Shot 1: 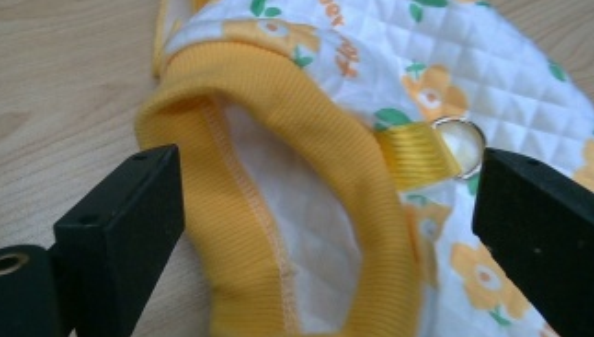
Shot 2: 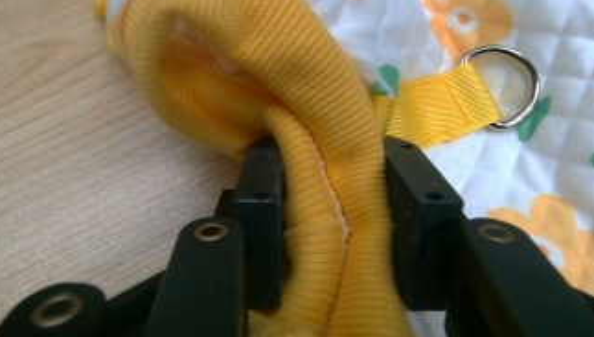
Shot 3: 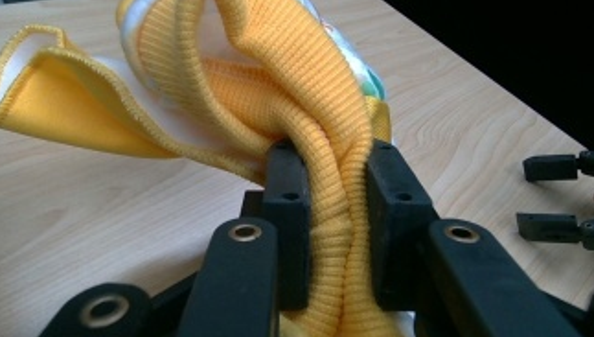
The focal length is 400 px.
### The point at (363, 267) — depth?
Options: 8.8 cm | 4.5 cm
8.8 cm

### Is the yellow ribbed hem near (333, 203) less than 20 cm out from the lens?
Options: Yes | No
Yes

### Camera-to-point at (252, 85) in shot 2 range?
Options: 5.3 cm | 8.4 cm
8.4 cm

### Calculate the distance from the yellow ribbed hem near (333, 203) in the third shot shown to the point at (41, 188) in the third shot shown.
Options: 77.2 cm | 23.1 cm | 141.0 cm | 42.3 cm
23.1 cm

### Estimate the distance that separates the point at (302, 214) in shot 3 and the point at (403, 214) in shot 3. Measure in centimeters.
1.9 cm

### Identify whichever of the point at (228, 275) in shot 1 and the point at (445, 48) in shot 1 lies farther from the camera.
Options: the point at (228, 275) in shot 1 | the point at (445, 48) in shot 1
the point at (445, 48) in shot 1

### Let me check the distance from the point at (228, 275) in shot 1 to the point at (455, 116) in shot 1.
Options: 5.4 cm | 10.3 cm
10.3 cm

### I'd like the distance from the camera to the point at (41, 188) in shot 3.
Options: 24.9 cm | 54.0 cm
24.9 cm

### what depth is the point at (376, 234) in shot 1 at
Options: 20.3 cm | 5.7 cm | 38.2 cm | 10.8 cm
10.8 cm

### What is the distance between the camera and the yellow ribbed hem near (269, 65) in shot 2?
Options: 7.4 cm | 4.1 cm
7.4 cm

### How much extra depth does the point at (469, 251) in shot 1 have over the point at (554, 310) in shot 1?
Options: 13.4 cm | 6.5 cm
6.5 cm

